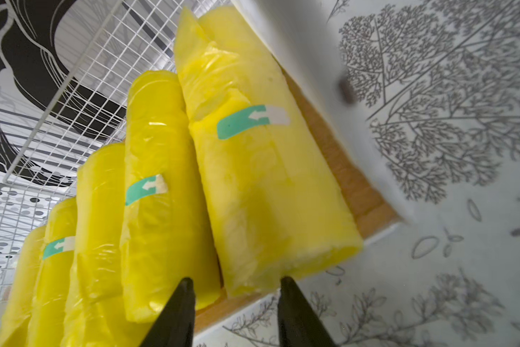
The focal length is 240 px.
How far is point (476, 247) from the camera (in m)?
0.08
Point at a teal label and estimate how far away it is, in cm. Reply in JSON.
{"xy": [254, 116], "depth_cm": 8.8}
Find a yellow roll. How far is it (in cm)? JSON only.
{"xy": [282, 223], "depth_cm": 7.1}
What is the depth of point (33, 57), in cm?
26.8
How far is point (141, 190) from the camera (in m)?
0.11
